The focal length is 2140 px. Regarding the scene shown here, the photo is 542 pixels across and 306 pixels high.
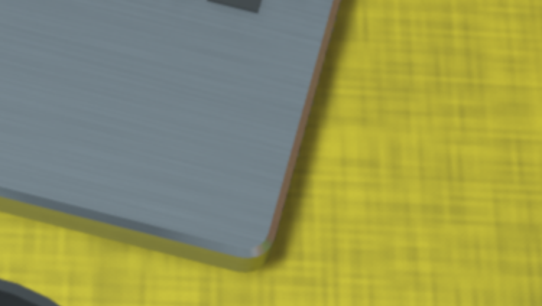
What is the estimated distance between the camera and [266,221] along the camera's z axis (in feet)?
1.995

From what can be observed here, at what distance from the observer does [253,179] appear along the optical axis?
0.616m

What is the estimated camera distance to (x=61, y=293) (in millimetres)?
602

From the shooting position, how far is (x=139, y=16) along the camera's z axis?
644mm

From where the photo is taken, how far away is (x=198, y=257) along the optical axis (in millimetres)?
608

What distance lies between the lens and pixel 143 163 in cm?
61.5

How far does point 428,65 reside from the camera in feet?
2.167

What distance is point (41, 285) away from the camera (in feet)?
1.977
